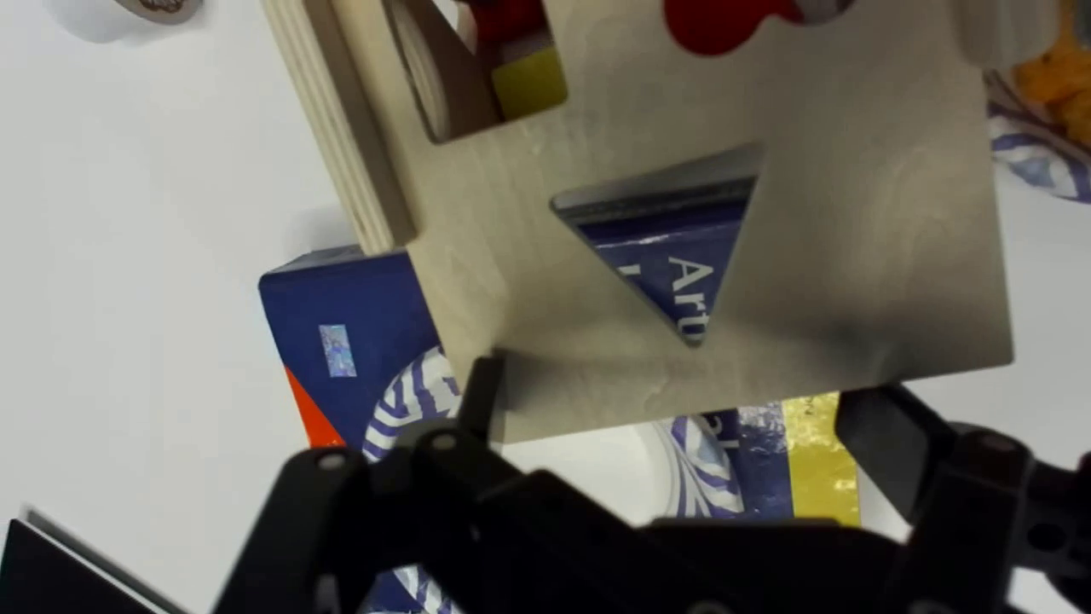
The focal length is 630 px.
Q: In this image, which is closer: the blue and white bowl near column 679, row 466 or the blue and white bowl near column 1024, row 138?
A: The blue and white bowl near column 1024, row 138 is closest.
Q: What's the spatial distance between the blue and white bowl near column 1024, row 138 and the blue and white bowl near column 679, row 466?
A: ~16.1 cm
